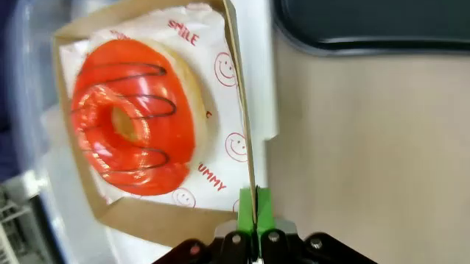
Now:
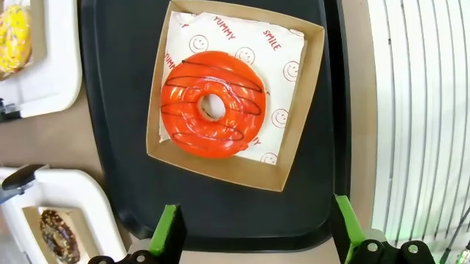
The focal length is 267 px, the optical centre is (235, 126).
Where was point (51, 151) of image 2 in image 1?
out of view
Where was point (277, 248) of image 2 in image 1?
[456, 47]
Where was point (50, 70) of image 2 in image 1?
out of view
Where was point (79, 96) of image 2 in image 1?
out of view
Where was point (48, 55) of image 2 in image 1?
out of view
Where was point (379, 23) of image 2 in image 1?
out of view
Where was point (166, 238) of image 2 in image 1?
on the gripper
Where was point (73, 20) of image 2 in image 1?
out of view
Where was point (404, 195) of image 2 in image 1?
out of view
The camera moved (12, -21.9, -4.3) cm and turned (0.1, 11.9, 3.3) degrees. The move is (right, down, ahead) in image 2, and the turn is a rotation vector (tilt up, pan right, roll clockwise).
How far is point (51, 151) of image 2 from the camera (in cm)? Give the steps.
Same point in image 1: out of view, so can't triangulate
Depth by eye ≈ 30.9 cm
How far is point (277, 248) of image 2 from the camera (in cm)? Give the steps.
Same point in image 1: (456, 47)
Lens distortion: too large to triangulate
Depth by eye ≈ 26.8 cm
